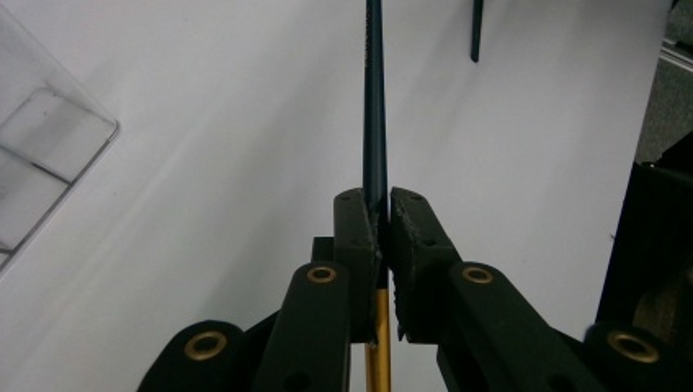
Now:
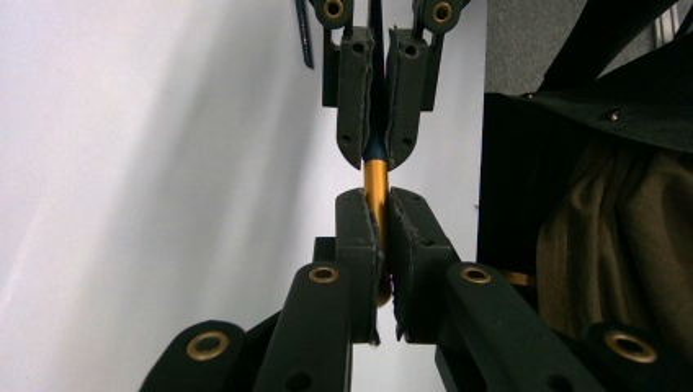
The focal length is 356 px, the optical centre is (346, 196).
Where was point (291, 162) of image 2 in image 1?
[439, 137]
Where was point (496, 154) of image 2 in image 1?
hidden
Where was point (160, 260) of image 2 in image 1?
[298, 185]
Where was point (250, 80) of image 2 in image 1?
[418, 55]
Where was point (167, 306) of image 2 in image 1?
[293, 228]
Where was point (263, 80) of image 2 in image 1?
[430, 59]
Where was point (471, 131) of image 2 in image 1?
[621, 164]
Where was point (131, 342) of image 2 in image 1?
[252, 249]
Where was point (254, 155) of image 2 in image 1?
[406, 120]
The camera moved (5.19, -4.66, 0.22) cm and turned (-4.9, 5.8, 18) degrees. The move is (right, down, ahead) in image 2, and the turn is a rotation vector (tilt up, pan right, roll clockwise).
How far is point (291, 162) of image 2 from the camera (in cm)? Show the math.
Match in image 1: (439, 137)
Lens distortion: small
With the camera's turn undone = (439, 137) rotated by (4.9, -5.8, -18) degrees = (376, 86)
Shift in x = 376 - 291 = 85 px
Pixels from centre = 376 - 346 = 30 px
Depth = (focal length * move right - pixels from centre * move ahead) / shift = (356 * 5.19 - 30 * 0.22) / 85 = (1847.64 - 6.6) / 85 = 1841.04 / 85 = 21.7 cm
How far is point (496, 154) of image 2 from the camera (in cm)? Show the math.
Match in image 1: hidden, so can't triangulate
Depth ~ 33.3 cm
